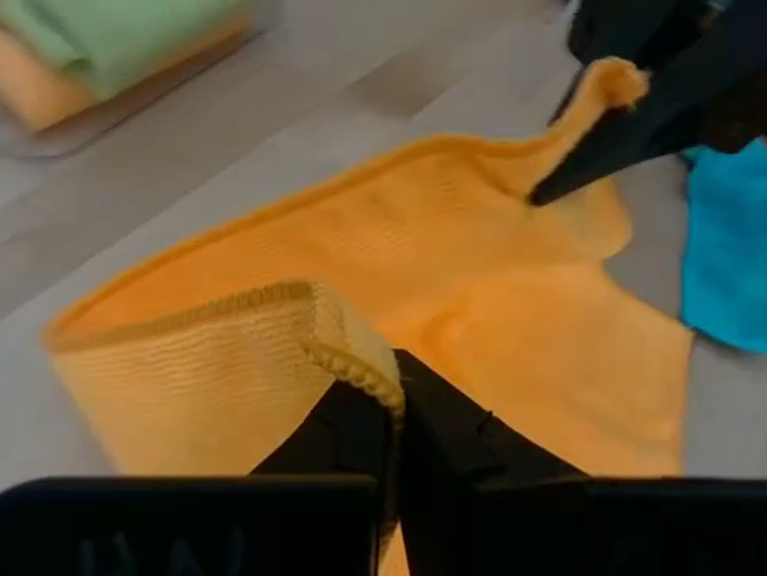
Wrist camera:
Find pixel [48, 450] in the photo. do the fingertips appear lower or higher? higher
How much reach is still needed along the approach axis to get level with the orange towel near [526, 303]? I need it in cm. approx. 16.5 cm
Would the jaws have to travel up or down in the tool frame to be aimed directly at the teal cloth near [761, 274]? down
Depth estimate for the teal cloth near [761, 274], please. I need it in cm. approx. 34.0 cm
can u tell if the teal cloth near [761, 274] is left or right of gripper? right
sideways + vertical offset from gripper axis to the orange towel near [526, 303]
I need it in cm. right: 9.4 cm, down: 4.5 cm
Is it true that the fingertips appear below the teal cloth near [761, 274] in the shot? yes
